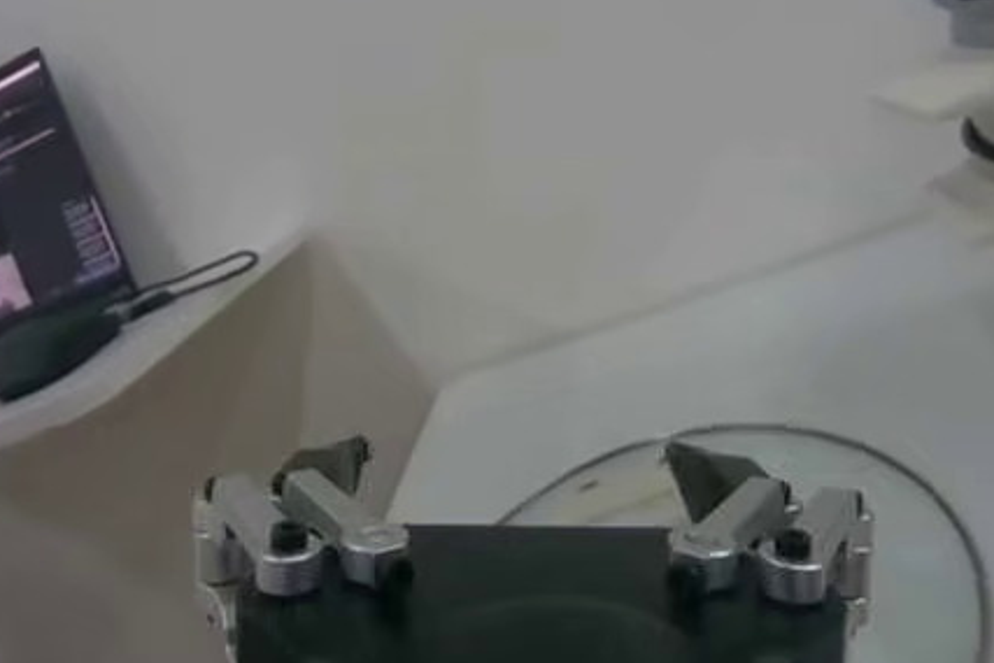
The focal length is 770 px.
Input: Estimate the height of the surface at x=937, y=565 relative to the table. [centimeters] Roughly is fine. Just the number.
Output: 0
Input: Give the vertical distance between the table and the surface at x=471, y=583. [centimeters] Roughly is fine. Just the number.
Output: 21
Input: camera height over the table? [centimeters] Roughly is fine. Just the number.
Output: 29
